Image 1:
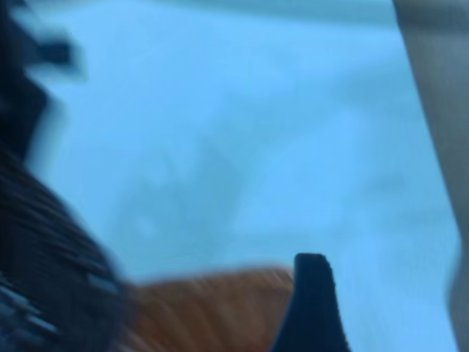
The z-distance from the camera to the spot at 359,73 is 45.7 centimeters.
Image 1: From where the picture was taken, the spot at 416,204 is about 40.4 centimeters away.
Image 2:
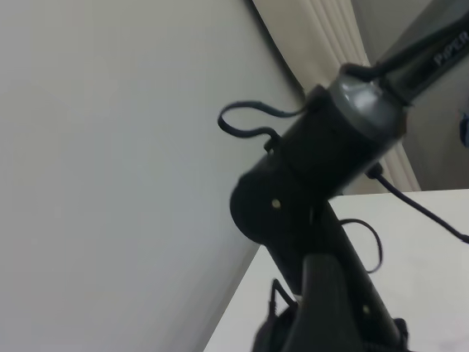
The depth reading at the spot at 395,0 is 110.1 centimeters.
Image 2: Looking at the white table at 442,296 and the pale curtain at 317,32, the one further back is the pale curtain.
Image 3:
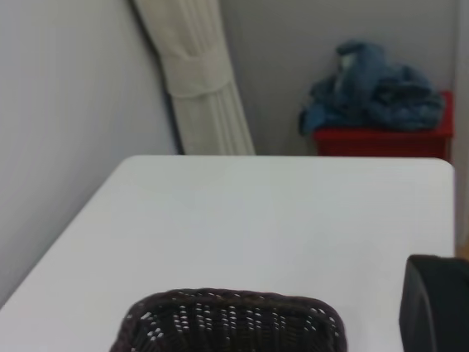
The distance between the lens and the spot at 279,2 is 118.7 centimeters.
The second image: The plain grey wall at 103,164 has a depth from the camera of 66.8 centimeters.
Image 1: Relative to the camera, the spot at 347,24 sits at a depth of 48.2 centimeters.
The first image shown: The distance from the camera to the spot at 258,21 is 49.0 centimeters.
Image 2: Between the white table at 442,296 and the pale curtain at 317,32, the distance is 52.7 centimeters.
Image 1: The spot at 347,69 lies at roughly 45.9 centimeters from the camera.
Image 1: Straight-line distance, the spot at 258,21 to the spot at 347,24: 8.4 centimeters.
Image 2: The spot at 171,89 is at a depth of 77.7 centimeters.
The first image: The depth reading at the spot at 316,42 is 47.5 centimeters.
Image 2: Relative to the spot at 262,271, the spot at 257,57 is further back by 13.3 centimeters.
